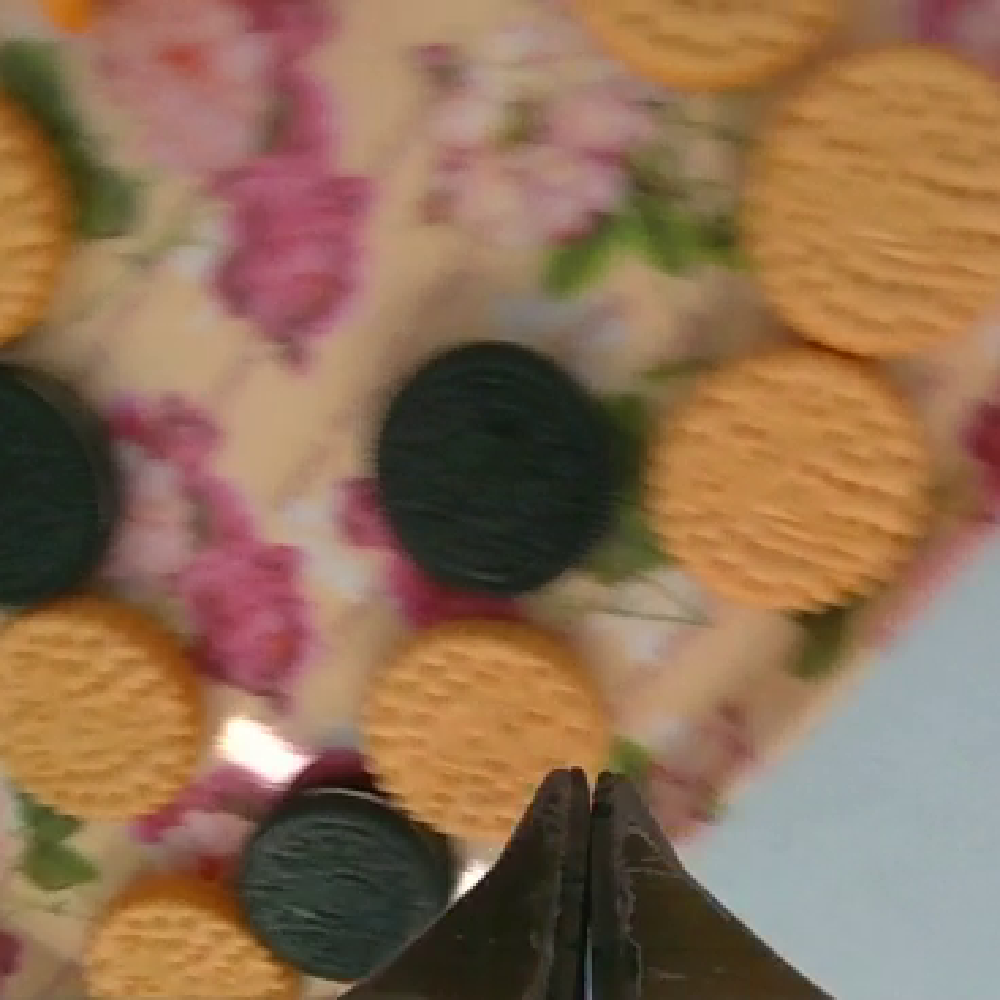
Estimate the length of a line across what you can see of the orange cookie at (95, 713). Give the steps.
Actual size: about 4.5 cm
Endpoints: (44, 611), (143, 810)
Size in pixels = sqrt((143 - 44)^2 + (810 - 611)^2) = 222 px
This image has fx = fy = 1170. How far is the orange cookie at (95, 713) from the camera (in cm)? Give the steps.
Distance = focal length * actual size / size in pixels = 1170 * 4.5 / 222 = 23.7 cm
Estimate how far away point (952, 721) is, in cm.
23.3
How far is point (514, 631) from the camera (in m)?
0.22
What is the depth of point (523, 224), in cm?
20.3
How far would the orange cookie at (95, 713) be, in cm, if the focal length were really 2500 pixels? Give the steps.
Distance = focal length * actual size / size in pixels = 2500 * 4.5 / 222 = 50.7 cm
